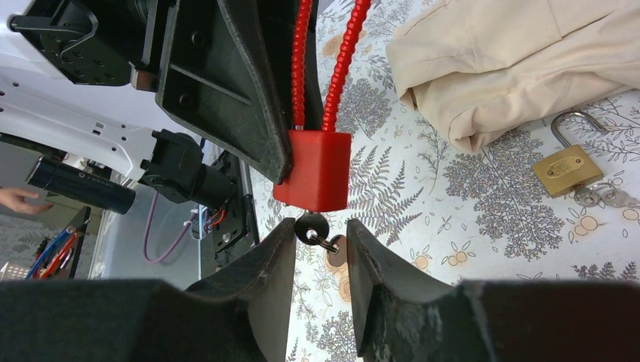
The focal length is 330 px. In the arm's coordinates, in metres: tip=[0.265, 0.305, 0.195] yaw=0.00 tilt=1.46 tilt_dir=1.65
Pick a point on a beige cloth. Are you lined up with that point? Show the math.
Beige cloth: pixel (499, 62)
Spot straight below the gripper: (321, 224)
Gap right in the image ≈ 0.095 m
Gap up in the image ≈ 0.186 m
Image right, in the arm's axes = (cos(yaw), sin(yaw)) = (cos(0.00), sin(0.00)) = (1.000, 0.000)
Image up, in the arm's axes = (-sin(yaw), cos(yaw)) = (0.000, 1.000)
Move = gap right · image right + gap up · image up = 0.095 · (1.000, 0.000) + 0.186 · (0.000, 1.000) = (0.095, 0.186) m
New position = tip + move = (0.265, 0.305) + (0.095, 0.186) = (0.360, 0.491) m
Length of the move = √(0.095² + 0.186²) = 0.209 m
Lined up (within 0.02 m)? 0.209 ≥ 0.02, so no
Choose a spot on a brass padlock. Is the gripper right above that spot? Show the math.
Brass padlock: pixel (567, 170)
Spot straight below the gripper: (321, 224)
Gap right in the image ≈ 0.109 m
Gap up in the image ≈ 0.079 m
Image right, in the arm's axes = (cos(yaw), sin(yaw)) = (cos(0.00), sin(0.00)) = (1.000, 0.000)
Image up, in the arm's axes = (-sin(yaw), cos(yaw)) = (0.000, 1.000)
Move = gap right · image right + gap up · image up = 0.109 · (1.000, 0.000) + 0.079 · (0.000, 1.000) = (0.109, 0.079) m
New position = tip + move = (0.265, 0.305) + (0.109, 0.079) = (0.374, 0.384) m
Length of the move = √(0.109² + 0.079²) = 0.135 m
Lined up (within 0.02 m)? 0.135 ≥ 0.02, so no
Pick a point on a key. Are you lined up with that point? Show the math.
Key: pixel (587, 197)
Spot straight below the gripper: (321, 224)
Gap right in the image ≈ 0.113 m
Gap up in the image ≈ 0.057 m
Image right, in the arm's axes = (cos(yaw), sin(yaw)) = (cos(0.00), sin(0.00)) = (1.000, 0.000)
Image up, in the arm's axes = (-sin(yaw), cos(yaw)) = (0.000, 1.000)
Move = gap right · image right + gap up · image up = 0.113 · (1.000, 0.000) + 0.057 · (0.000, 1.000) = (0.113, 0.057) m
New position = tip + move = (0.265, 0.305) + (0.113, 0.057) = (0.378, 0.362) m
Length of the move = √(0.113² + 0.057²) = 0.127 m
Lined up (within 0.02 m)? 0.127 ≥ 0.02, so no
